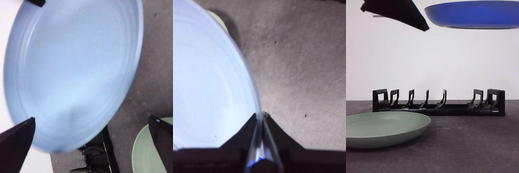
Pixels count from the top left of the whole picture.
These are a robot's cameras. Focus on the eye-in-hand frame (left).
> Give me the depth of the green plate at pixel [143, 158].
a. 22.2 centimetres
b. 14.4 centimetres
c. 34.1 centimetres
c.
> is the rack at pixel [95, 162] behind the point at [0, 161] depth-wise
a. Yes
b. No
a.
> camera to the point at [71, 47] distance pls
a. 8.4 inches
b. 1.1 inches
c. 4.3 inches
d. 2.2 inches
a.
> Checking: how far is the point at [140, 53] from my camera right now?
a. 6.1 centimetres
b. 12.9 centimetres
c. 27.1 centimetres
b.
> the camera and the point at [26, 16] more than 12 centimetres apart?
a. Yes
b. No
a.
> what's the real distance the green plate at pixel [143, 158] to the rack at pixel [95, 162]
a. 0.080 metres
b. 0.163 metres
b.
